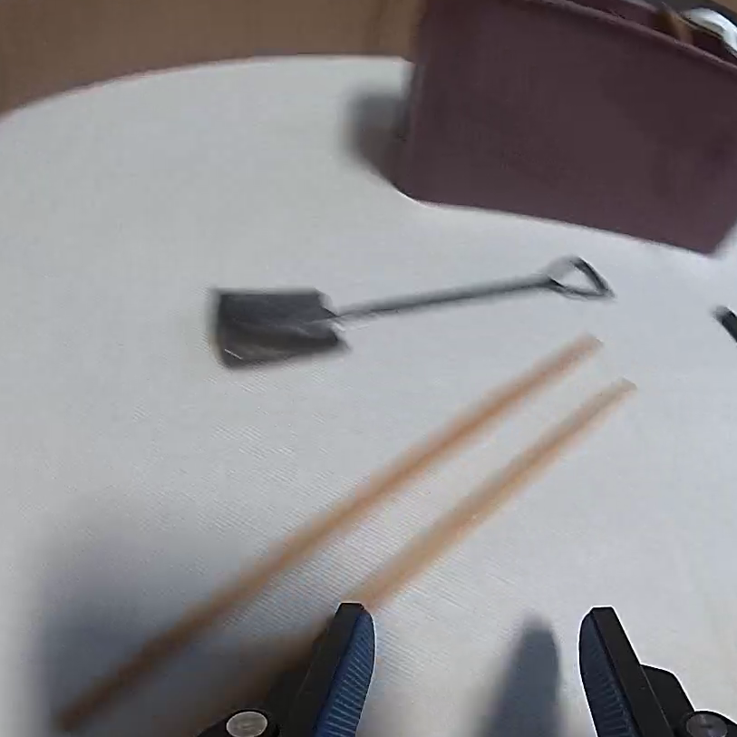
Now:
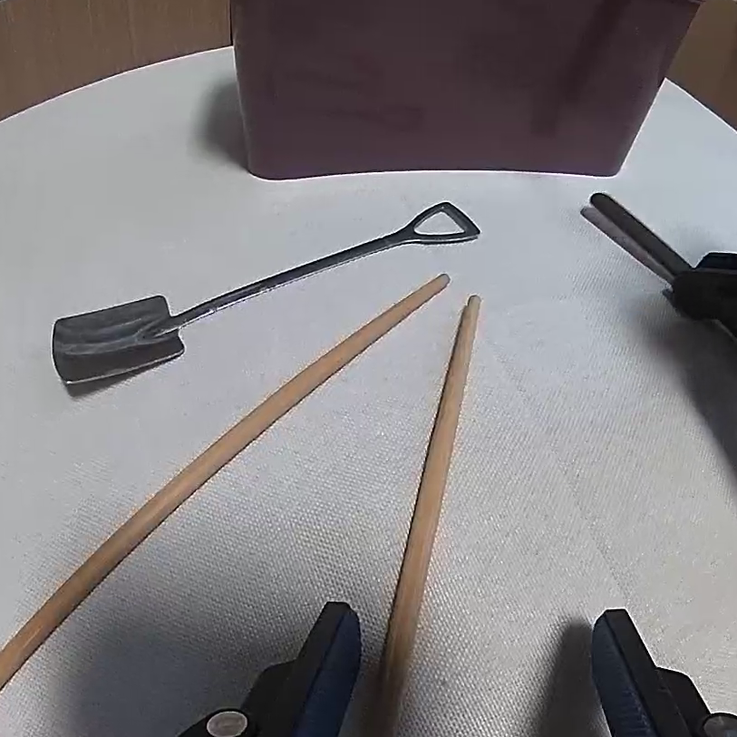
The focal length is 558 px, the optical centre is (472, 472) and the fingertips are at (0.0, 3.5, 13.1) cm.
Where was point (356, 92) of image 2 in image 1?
[517, 140]
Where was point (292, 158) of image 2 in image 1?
[444, 185]
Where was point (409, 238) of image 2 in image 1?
[550, 287]
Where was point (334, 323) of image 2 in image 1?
[489, 357]
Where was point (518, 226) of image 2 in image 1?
[640, 294]
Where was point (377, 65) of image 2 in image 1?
[542, 121]
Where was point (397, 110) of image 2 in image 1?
[544, 162]
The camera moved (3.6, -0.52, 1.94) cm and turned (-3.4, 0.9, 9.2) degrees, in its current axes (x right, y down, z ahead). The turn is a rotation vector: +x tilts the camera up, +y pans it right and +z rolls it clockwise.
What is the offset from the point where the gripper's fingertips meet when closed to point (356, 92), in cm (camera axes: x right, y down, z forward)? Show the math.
In image 1: (517, 140)
Lens distortion: too large to triangulate
Estimated depth ≈ 17.1 cm
Right of the camera ≈ -4.4 cm
Down from the camera ≈ -14.2 cm
Offset = (right, down, depth) - fingertips = (-4.4, -14.2, 17.1) - (0.0, 3.5, 13.1) = (-4.4, -17.7, 4.0) cm
Between the fingers? no
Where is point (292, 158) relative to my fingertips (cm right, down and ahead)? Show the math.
In image 1: (444, 185)
Lens distortion: too large to triangulate
Estimated depth ≈ 19.0 cm
Right of the camera ≈ -7.2 cm
Down from the camera ≈ -12.6 cm
Offset = (right, down, depth) - fingertips = (-7.2, -12.6, 19.0) - (0.0, 3.5, 13.1) = (-7.2, -16.1, 5.9) cm
Between the fingers? no
